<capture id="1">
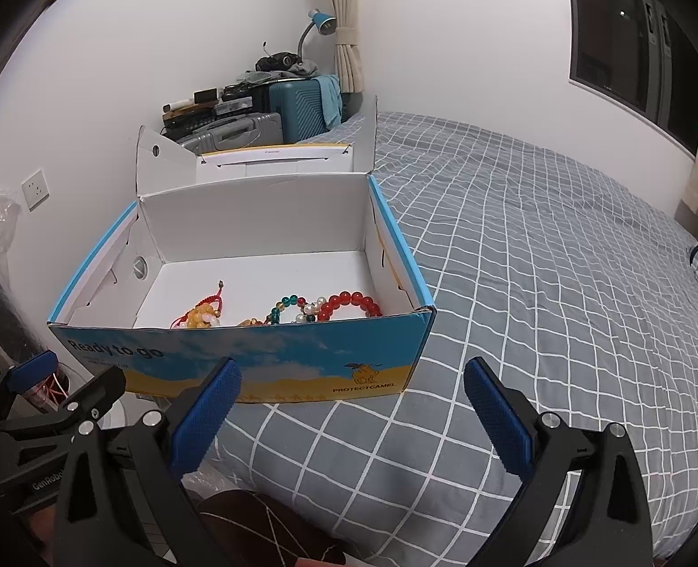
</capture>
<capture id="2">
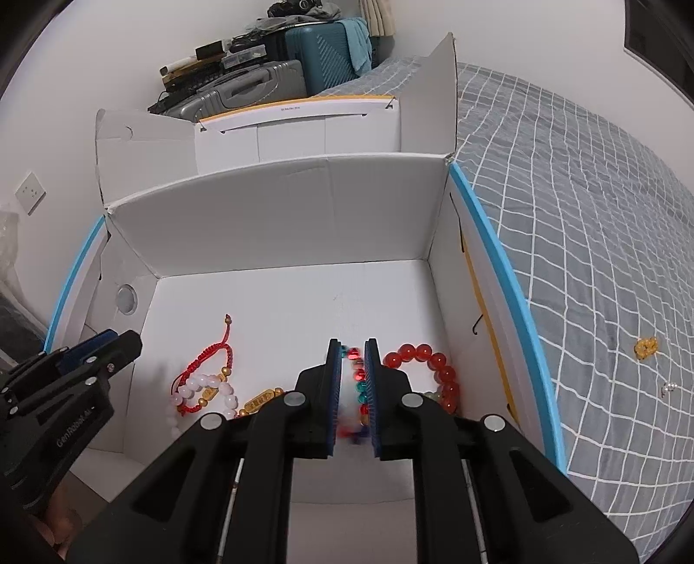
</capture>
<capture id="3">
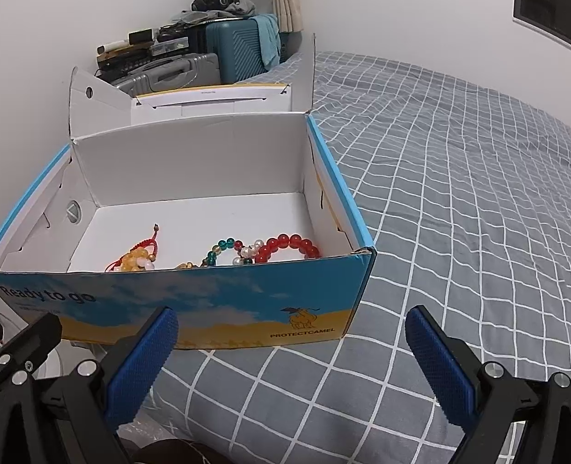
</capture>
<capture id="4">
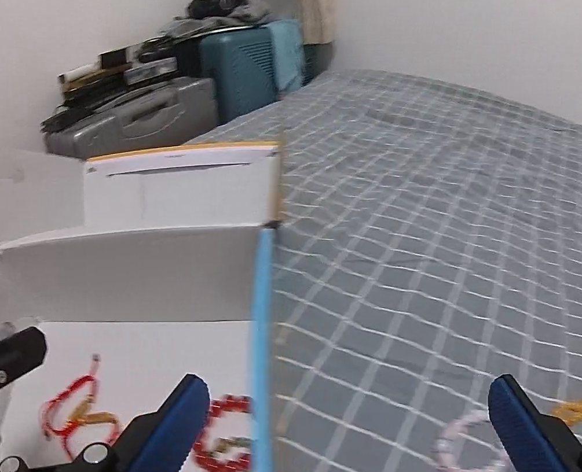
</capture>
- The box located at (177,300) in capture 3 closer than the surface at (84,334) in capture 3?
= yes
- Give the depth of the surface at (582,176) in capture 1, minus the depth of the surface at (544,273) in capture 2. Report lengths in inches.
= 18.6
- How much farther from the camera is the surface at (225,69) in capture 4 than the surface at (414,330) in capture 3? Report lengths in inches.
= 33.0
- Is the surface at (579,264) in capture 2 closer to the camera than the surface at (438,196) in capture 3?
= yes
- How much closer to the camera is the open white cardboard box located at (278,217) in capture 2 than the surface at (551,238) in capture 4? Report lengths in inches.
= 10.7
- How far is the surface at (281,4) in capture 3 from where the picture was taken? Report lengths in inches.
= 37.4
